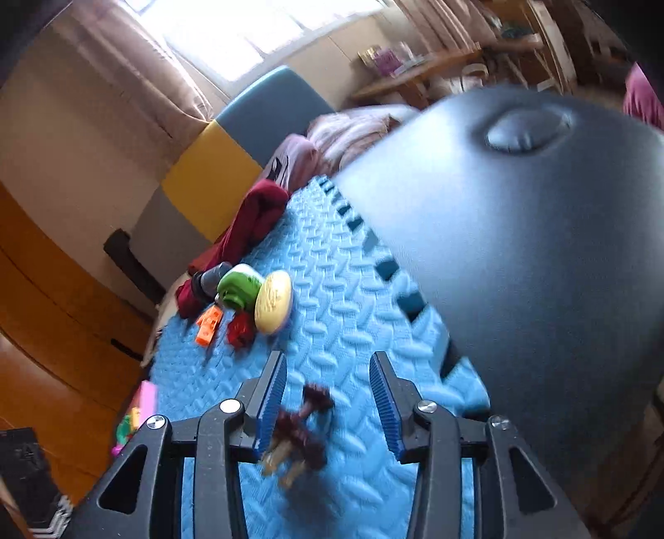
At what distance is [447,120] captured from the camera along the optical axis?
0.347m

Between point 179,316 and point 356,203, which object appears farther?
point 179,316

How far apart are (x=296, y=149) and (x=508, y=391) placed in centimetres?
69.0

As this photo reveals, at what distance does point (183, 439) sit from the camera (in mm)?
61

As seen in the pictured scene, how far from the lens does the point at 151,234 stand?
3.199ft

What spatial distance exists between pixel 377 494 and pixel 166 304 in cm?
94.3

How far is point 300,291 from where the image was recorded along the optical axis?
26.8 centimetres

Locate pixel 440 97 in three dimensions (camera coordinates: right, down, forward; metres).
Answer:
(0.441, -0.744, 0.702)

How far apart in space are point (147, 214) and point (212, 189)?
0.371m

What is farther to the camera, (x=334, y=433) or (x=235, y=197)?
(x=235, y=197)

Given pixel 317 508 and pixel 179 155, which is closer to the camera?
pixel 317 508

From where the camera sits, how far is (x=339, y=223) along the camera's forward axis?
0.303 meters

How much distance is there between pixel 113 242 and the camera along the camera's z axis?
1.008 meters

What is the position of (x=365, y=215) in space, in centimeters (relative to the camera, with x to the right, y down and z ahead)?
(4.8, -8.9, 29.7)

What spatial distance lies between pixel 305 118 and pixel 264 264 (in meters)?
0.789

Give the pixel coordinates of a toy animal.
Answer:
(297, 431)

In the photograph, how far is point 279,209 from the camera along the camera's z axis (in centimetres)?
40.9

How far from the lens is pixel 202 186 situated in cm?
90.3
